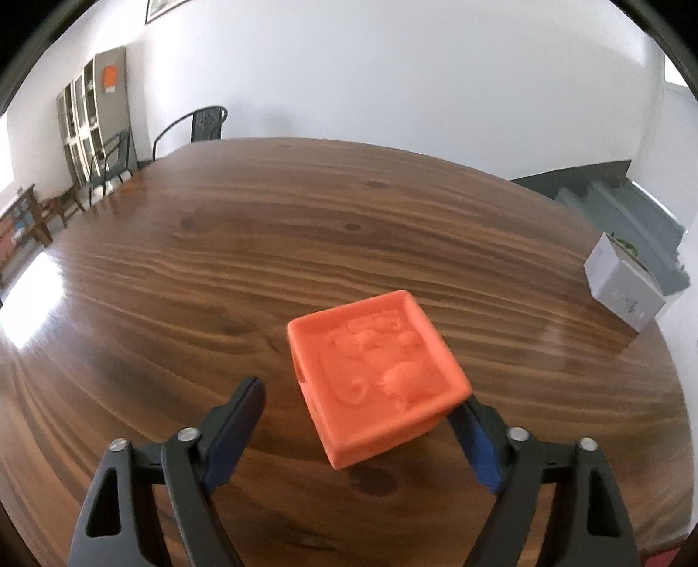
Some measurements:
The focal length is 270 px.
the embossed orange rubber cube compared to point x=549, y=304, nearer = the embossed orange rubber cube
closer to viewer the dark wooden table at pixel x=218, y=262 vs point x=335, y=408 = point x=335, y=408
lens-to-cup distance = cup not found
